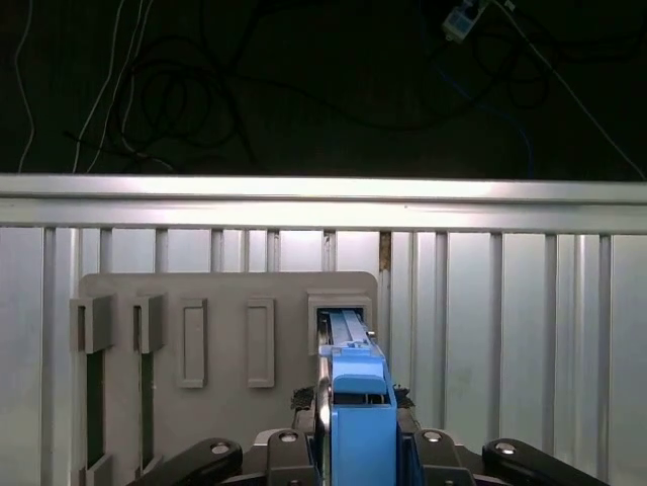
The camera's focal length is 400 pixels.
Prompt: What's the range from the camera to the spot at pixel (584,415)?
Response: The z-distance from the camera to the spot at pixel (584,415) is 11.2 in.

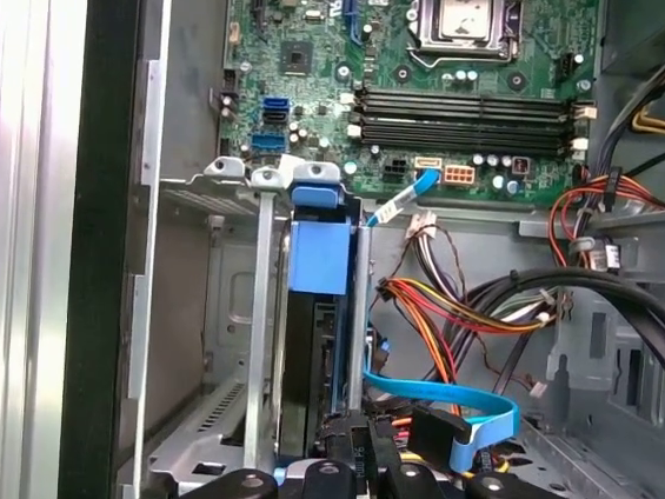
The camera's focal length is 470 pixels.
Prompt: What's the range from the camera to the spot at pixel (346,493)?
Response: The z-distance from the camera to the spot at pixel (346,493) is 3.9 in.

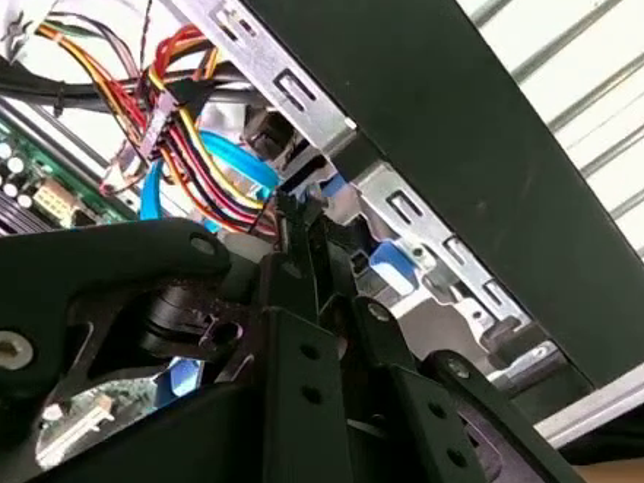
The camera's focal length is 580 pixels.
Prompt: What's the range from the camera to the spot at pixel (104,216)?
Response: The z-distance from the camera to the spot at pixel (104,216) is 13.1 in.

